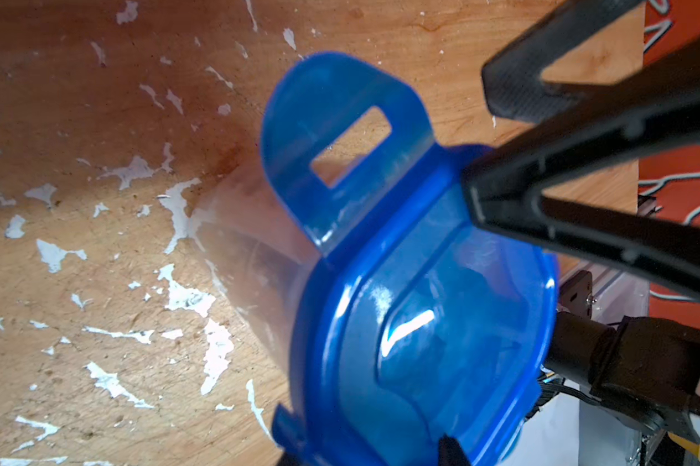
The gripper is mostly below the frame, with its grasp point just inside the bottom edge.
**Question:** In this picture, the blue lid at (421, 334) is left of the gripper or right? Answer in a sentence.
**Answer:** In this image, the blue lid sits on the gripper's right.

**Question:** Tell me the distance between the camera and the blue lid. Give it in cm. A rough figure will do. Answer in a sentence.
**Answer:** The camera depth at the blue lid is 9 centimeters.

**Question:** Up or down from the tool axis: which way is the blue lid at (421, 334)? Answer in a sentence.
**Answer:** For pointing at the blue lid at (421, 334), the required vertical shift in the gripper's frame is up.

